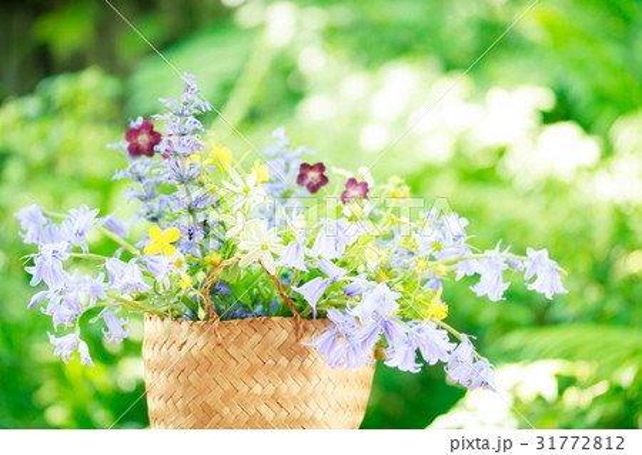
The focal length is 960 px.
1. Looking at this photo, what's the depth of the bluebell flower seen at (491, 275), in mm?
approx. 535 mm
2. If I'm looking through this camera, how far away is the white flower seen at (260, 244), in mm?
approx. 499 mm
3. How far off is the blue bellflower seen at (542, 274) from whoever took this picture, in mm?
approx. 529 mm
4. Compute the depth of the woven basket seen at (246, 377) in camera coordinates. (in mm)
approx. 518 mm
5. What's the distance between the woven basket seen at (246, 377) and the white flower seen at (260, 244), in mm?
approx. 75 mm
6. Guess how far the flower arrangement seen at (268, 250) is from the lens. (in mm)
approx. 500 mm
7. How much distance lies between the flower arrangement seen at (268, 250) and the bluebell flower seen at (491, 275), point to point, in mm?
approx. 128 mm
